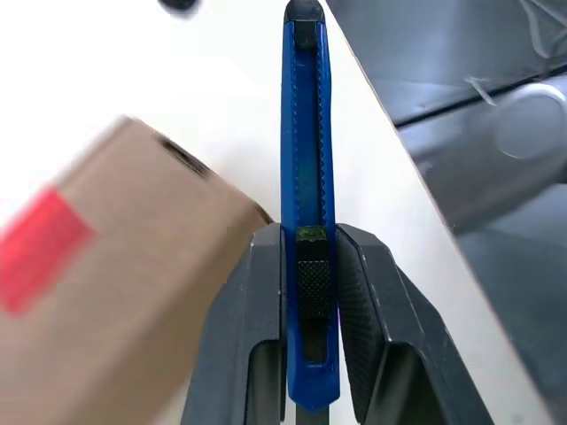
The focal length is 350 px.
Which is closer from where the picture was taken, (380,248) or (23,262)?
(380,248)

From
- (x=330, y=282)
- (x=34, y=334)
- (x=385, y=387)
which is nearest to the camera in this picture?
(x=385, y=387)

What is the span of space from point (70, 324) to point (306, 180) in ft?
0.337

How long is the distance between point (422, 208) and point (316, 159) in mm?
109

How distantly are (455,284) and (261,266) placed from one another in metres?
0.131

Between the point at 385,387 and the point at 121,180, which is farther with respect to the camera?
the point at 121,180

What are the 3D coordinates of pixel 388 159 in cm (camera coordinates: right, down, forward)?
(6.3, -3.2, 20.8)

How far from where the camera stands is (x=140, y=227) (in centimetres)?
13.9

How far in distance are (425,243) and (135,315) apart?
0.457ft

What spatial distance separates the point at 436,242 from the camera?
17.9 cm

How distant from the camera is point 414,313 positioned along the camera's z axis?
6.3 centimetres

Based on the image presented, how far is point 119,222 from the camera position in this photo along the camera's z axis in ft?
0.463

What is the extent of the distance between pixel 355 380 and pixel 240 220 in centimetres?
7.3

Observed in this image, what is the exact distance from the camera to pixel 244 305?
0.208ft

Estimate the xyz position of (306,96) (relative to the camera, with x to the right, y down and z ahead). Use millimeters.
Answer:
(7, -36, 106)

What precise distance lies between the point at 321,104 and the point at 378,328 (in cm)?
6.9

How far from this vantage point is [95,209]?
0.145 m

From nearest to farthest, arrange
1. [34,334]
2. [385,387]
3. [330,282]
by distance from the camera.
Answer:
[385,387]
[330,282]
[34,334]

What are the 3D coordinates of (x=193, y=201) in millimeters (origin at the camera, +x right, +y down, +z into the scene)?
(-35, -5, 138)

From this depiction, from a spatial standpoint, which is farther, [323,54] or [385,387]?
[323,54]

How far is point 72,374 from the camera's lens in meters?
0.121

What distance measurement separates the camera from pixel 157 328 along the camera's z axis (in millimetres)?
124

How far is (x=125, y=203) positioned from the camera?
144 mm
